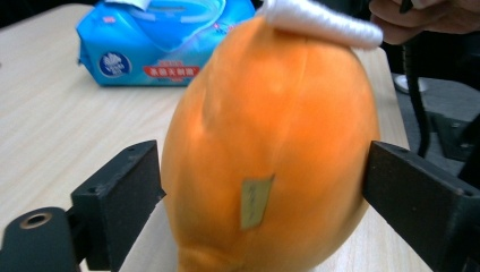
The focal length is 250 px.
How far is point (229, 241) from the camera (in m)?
0.08
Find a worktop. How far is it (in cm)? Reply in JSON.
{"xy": [51, 124], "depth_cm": 24.6}
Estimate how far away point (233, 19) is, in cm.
27.8
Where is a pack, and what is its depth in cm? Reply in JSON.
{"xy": [164, 39], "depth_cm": 25.4}
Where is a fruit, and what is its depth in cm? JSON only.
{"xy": [272, 147], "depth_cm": 7.5}
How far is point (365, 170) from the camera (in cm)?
9.1
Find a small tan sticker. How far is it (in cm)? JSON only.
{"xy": [256, 201], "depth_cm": 7.6}
